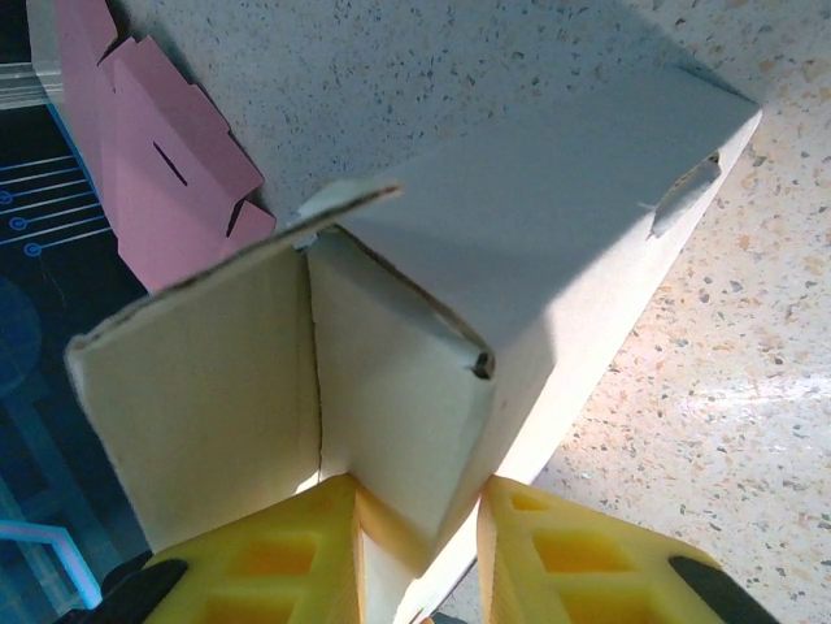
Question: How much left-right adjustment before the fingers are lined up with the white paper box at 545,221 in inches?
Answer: right by 0.7

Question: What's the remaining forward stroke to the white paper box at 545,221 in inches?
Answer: 0.4

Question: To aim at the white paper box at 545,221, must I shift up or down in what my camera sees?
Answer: up

